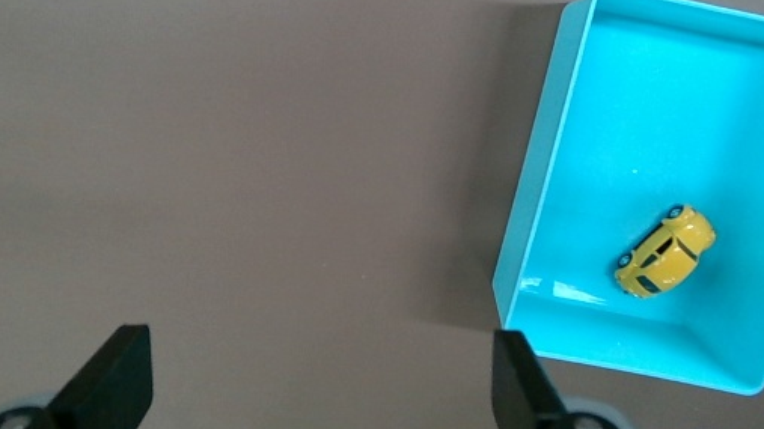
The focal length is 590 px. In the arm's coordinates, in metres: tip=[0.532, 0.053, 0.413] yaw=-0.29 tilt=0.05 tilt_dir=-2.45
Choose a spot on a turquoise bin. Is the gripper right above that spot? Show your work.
Turquoise bin: at (541, 173)
Spot straight below the gripper: (361, 124)
Error right in the image: about 0.153 m
Error up in the image: about -0.030 m
Image right, in the arm's axes = (cos(yaw), sin(yaw)) = (cos(-0.29), sin(-0.29)) = (0.958, -0.286)
Image up, in the arm's axes = (-sin(yaw), cos(yaw)) = (0.286, 0.958)
Move = error right * image right + error up * image up = 0.153 * (0.958, -0.286) + (-0.030) * (0.286, 0.958) = (0.138, -0.072) m
Goal = tip + move = (0.532, 0.053) + (0.138, -0.072) = (0.670, -0.019) m
Distance to move = sqrt(0.138^2 + (-0.072)^2) = 0.156 m
Lined up (within 0.02 m)? 0.156 >= 0.02, so no
